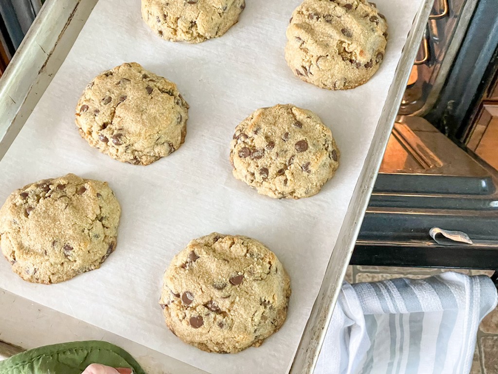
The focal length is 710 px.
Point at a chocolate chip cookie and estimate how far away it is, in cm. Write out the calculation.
Pixel: (225, 293)
Edges: (159, 300), (290, 287)
Size in pixels = √((290 − 159)² + (300 − 287)²) = 132 px
True size ≈ 9.5 cm
Depth = focal length × true size ÷ size in pixels = 710 × 9.5 ÷ 132 = 51.1 cm
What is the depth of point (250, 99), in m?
0.577
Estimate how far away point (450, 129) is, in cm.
71.4
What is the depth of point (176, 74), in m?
0.590
